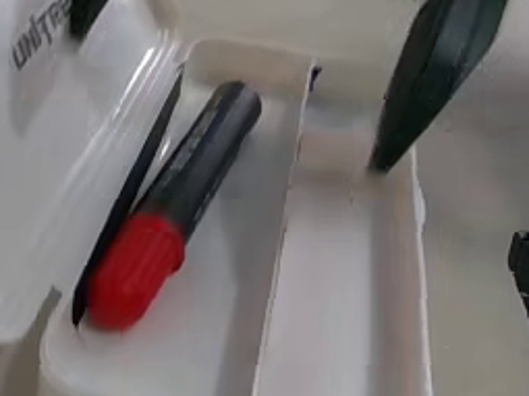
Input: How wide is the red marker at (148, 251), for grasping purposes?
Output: Around 0.7 inches
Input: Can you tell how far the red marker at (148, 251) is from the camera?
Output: Around 8.7 inches
